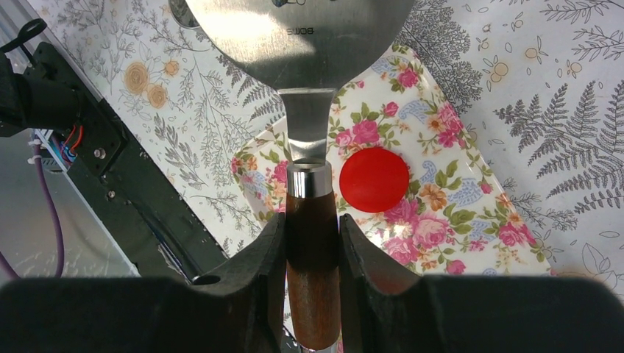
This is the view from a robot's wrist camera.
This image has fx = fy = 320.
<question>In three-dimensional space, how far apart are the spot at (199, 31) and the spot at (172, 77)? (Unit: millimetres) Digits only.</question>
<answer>62</answer>
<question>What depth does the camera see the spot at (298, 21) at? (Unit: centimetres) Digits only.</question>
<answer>11.3</answer>
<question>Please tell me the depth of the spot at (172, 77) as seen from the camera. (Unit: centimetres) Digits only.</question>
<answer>37.5</answer>
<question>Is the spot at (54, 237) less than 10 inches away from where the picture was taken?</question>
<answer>No</answer>
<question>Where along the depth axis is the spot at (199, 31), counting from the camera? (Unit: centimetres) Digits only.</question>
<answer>35.9</answer>
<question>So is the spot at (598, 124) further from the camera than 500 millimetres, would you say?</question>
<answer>No</answer>
